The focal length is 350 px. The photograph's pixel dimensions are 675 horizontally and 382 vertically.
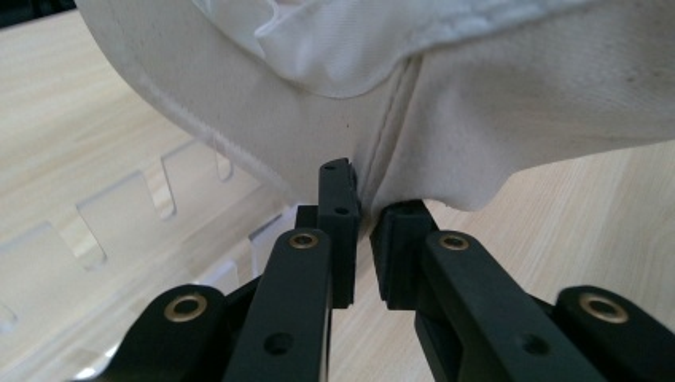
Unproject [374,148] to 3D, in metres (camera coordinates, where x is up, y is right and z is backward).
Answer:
(0.011, 0.011, -0.093)

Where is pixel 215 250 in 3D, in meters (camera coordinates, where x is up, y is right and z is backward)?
(-0.036, -0.071, -0.205)

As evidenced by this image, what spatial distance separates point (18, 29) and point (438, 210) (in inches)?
15.71

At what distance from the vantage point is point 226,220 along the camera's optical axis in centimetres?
21.8

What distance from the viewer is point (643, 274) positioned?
0.235 metres

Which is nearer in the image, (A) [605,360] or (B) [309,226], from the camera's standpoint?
(A) [605,360]

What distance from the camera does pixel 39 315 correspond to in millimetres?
156

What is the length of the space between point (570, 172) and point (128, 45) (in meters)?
0.323

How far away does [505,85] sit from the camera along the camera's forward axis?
74mm

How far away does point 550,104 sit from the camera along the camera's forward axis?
0.242 feet

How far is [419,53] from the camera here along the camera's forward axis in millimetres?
77

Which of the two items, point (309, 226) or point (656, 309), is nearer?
point (309, 226)

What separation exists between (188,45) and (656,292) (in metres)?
0.313

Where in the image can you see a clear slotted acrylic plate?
(120, 217)

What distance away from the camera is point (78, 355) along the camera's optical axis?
163 mm

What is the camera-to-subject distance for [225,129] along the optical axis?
6.18 inches

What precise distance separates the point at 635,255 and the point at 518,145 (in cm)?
23.6

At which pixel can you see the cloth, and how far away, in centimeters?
(495, 129), 8.5 centimeters

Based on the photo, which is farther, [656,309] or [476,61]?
[656,309]
